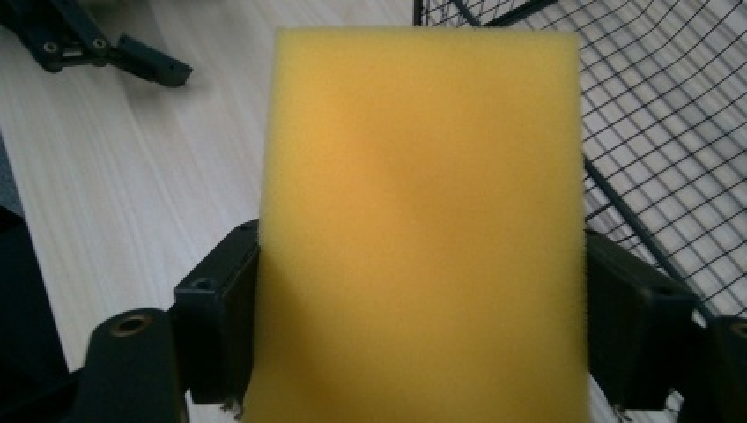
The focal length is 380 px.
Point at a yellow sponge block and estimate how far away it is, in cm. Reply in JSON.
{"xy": [421, 328], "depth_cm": 7.6}
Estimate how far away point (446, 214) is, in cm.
7.7
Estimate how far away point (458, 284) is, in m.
0.08
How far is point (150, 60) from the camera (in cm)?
22.4
